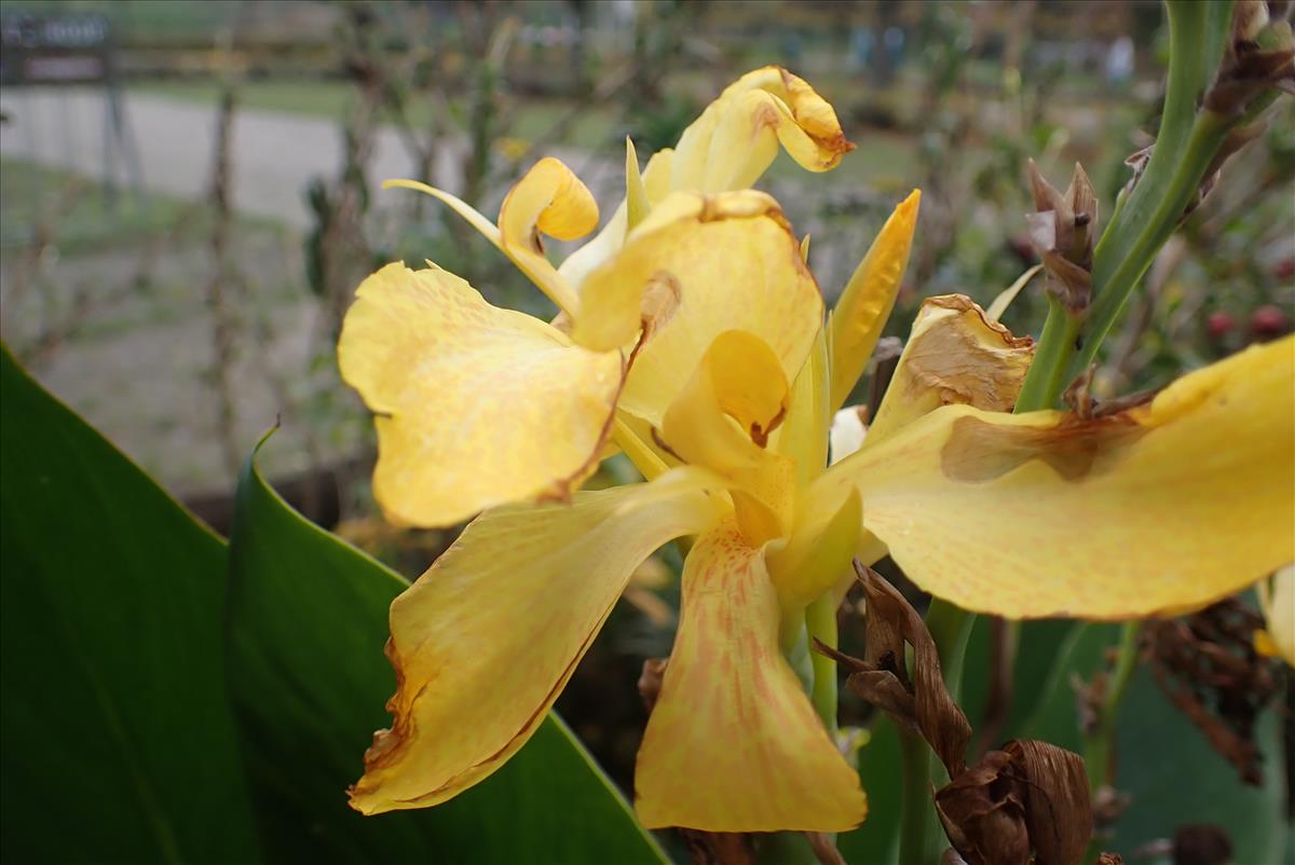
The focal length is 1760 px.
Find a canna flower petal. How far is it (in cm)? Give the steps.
Pixel: (509, 630)
Edge pixels: (354, 806), (685, 469)
Size in the image = √((685 - 354)² + (806 - 469)²) = 472 px
True size ≈ 7.5 cm
Depth = focal length · true size / size in the image = 1760 · 7.5 / 472 = 28.0 cm
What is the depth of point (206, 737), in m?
0.414
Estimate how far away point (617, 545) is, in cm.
28.2
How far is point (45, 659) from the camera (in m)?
0.397
